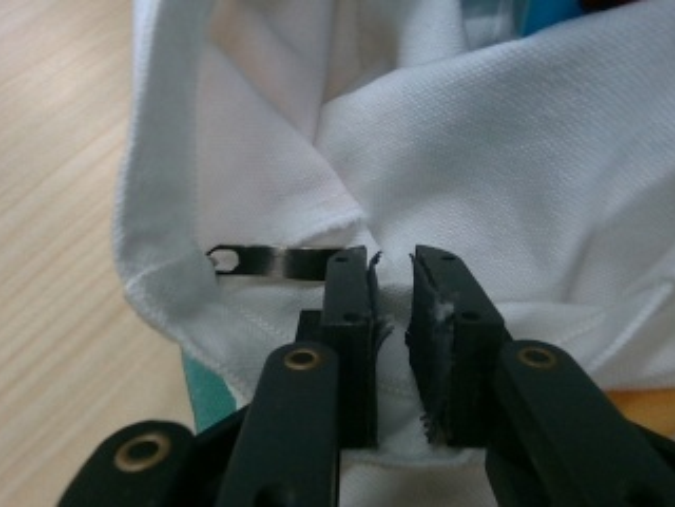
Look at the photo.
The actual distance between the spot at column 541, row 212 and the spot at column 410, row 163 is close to 4.1 cm.
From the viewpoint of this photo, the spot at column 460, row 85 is 13.8 cm away.
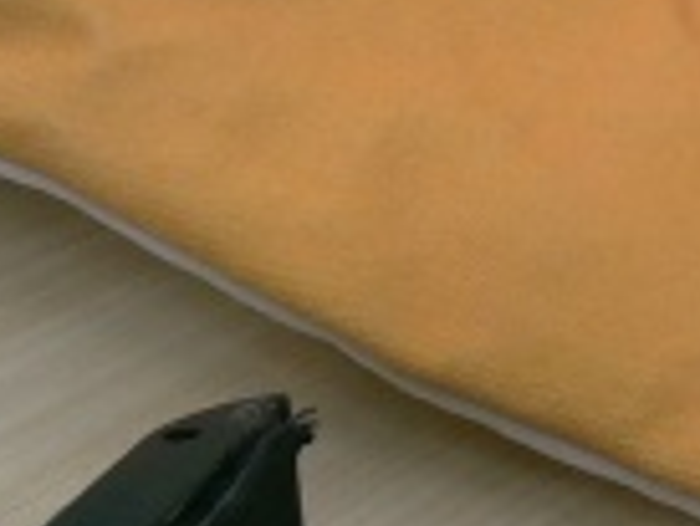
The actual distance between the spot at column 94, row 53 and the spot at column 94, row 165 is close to 2.0 cm.
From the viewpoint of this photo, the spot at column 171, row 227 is 19.5 cm away.
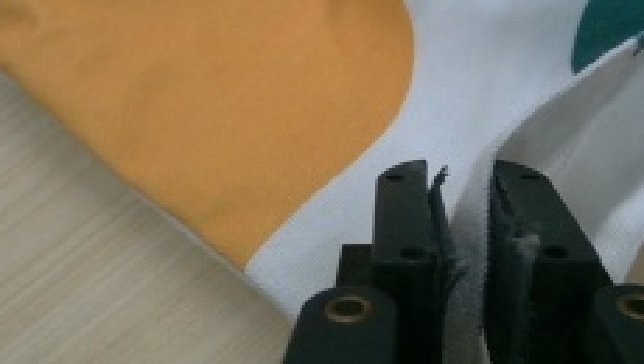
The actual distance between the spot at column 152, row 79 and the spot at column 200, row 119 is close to 2.1 cm.
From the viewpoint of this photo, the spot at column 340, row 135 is 18.1 cm away.
